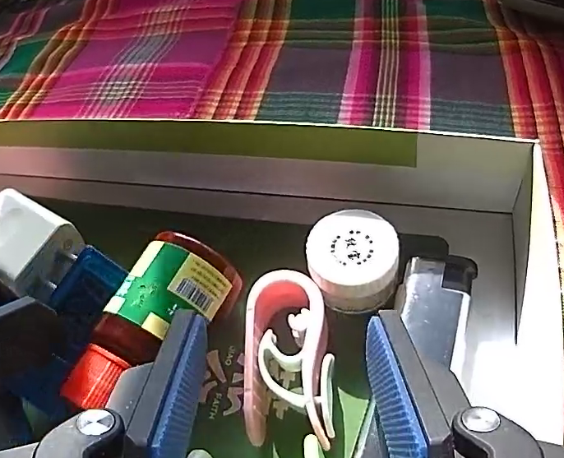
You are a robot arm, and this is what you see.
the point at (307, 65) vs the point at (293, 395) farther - the point at (307, 65)
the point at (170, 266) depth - 0.14m
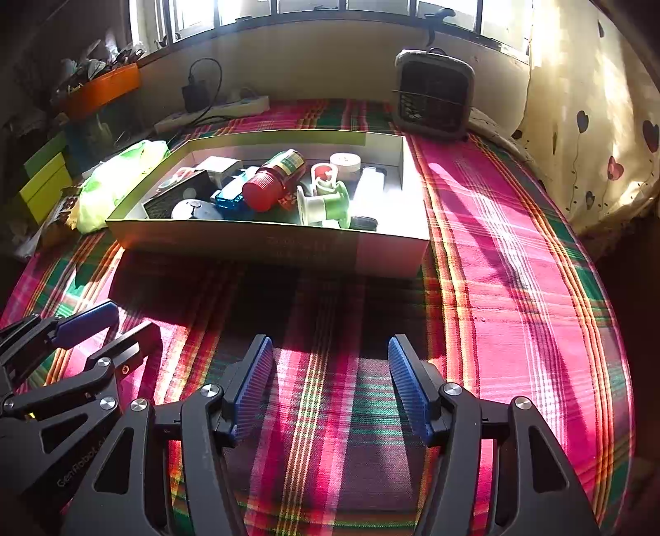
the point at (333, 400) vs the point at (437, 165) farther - the point at (437, 165)
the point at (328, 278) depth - 0.15m
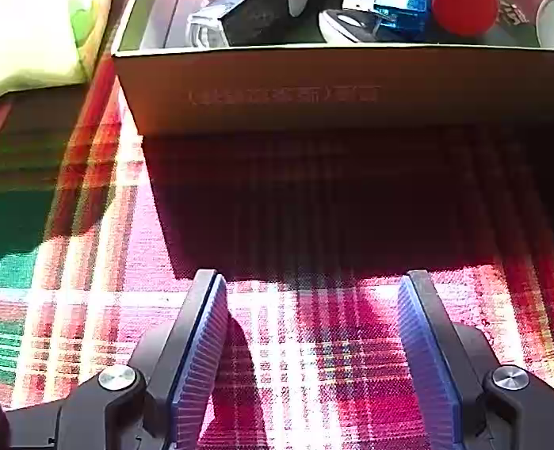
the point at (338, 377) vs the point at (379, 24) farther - the point at (379, 24)
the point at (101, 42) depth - 0.20m
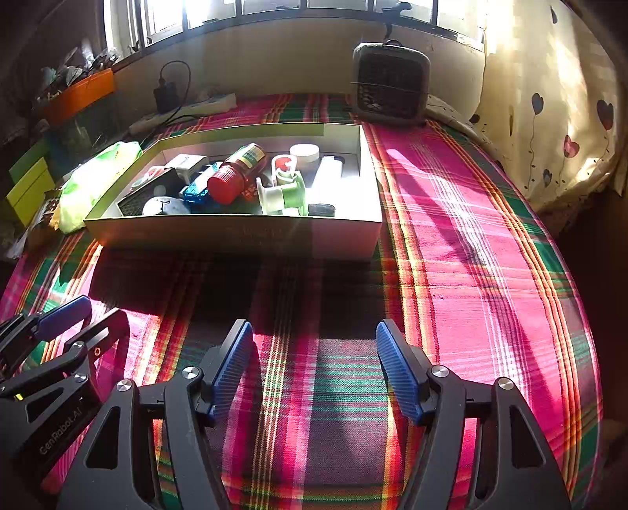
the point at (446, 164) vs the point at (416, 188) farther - the point at (446, 164)
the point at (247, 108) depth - 0.38m
